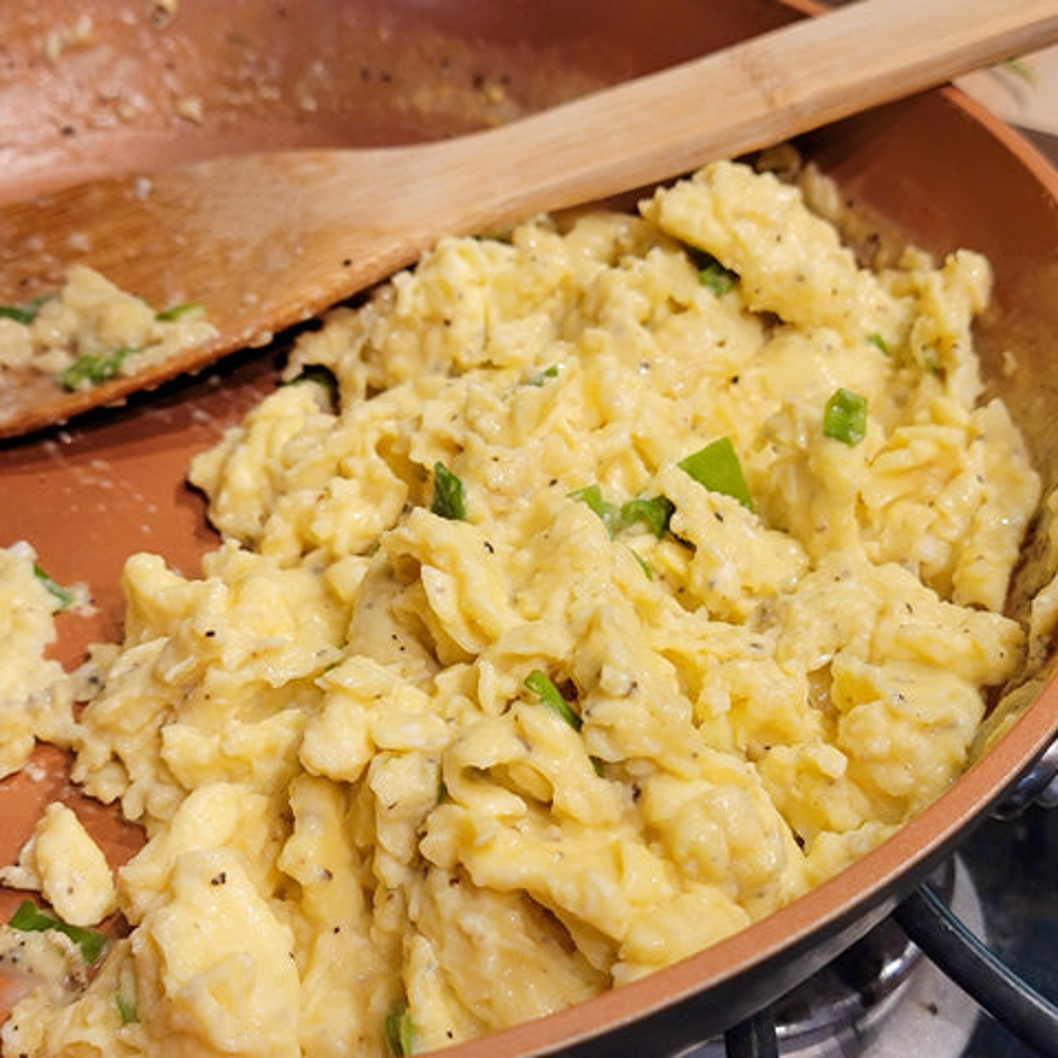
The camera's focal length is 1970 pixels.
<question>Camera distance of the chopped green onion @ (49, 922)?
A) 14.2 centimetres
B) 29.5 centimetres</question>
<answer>B</answer>
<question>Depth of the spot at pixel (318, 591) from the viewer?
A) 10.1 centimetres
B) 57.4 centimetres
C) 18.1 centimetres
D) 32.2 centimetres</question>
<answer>D</answer>
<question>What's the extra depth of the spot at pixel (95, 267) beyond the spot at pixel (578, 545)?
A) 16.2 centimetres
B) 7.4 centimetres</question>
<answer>B</answer>
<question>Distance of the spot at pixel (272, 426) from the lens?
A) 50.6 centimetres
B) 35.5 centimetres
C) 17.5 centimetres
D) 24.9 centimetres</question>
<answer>B</answer>
